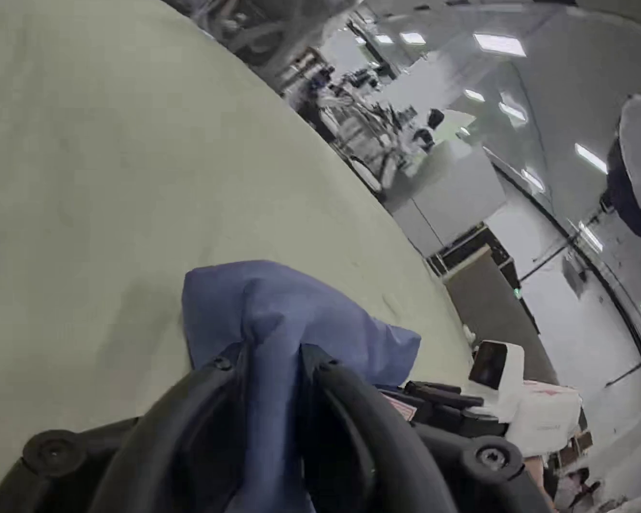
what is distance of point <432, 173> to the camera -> 136.3 in
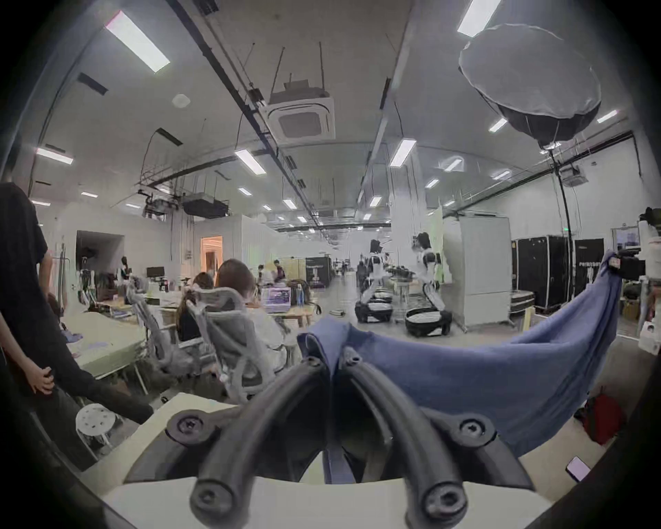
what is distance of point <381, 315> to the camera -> 134.5 in
